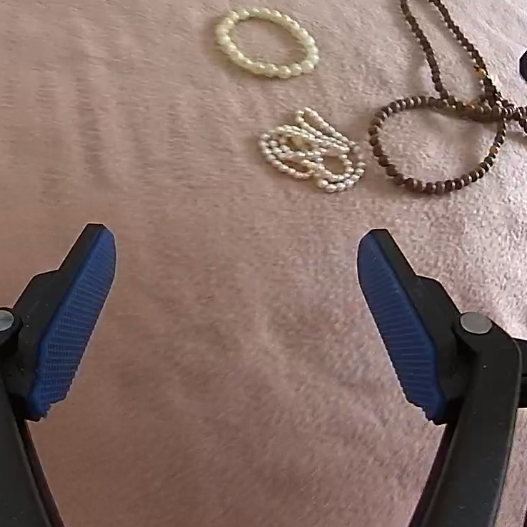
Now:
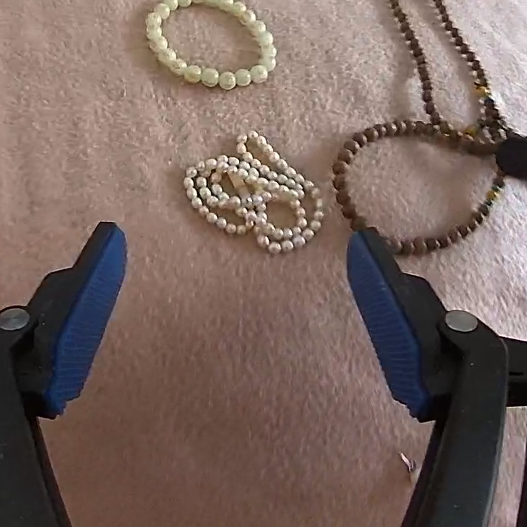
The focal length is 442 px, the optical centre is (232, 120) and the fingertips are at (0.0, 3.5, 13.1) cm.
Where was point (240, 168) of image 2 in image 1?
[300, 133]
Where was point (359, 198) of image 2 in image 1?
[390, 153]
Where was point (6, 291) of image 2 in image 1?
[131, 229]
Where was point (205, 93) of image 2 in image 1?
[267, 81]
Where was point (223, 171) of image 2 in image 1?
[288, 135]
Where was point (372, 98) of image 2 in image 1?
[393, 81]
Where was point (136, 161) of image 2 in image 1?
[222, 131]
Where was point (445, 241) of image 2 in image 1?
[460, 184]
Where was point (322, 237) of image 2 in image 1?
[365, 181]
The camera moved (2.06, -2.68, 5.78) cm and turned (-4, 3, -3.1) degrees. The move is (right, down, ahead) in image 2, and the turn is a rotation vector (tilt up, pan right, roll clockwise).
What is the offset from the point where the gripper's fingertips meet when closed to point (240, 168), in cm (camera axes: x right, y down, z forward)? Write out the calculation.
Same point in image 1: (300, 133)
Lens distortion: small
Corrected for the turn = (300, 133) rotated by (4, -3, 3.1) degrees = (277, 105)
Shift in y = 105 - 168 = -63 px
Pixels from centre = 105 - 120 = -15 px
Depth = (focal length * move down - pixels from centre * move ahead) / shift = (442 * (-2.68) - (-15) * 5.78) / (-63) = (-1184.56 - (-86.7)) / (-63) = -1097.86 / (-63) = 17.4 cm
Right of the camera = (x - centre x) * depth / focal length = (240 - 232) * 17.4 / 442 = 0.3 cm
Down from the camera = (y - centre y) * depth / focal length = (168 - 120) * 17.4 / 442 = 1.9 cm
From the fingertips = (right, down, depth) - fingertips = (0.3, 1.9, 17.4) - (0.0, 3.5, 13.1) = (0.3, -1.6, 4.3) cm
Would the fingertips close on that exact spot? no
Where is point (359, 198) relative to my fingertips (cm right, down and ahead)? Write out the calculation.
Same point in image 1: (390, 153)
Lens distortion: small
Corrected for the turn = (390, 153) rotated by (4, -3, 3.1) degrees = (363, 129)
Shift in y = 129 - 198 = -69 px
Pixels from centre = 129 - 120 = 9 px
Depth = (focal length * move down - pixels from centre * move ahead) / shift = (442 * (-2.68) - 9 * 5.78) / (-69) = (-1184.56 - 52.02) / (-69) = -1236.58 / (-69) = 17.9 cm
Right of the camera ≈ 5.3 cm
Down from the camera ≈ 3.3 cm
From the fingertips = (right, down, depth) - fingertips = (5.3, 3.3, 17.9) - (0.0, 3.5, 13.1) = (5.3, -0.2, 4.8) cm
Would the fingertips close on that exact spot? no
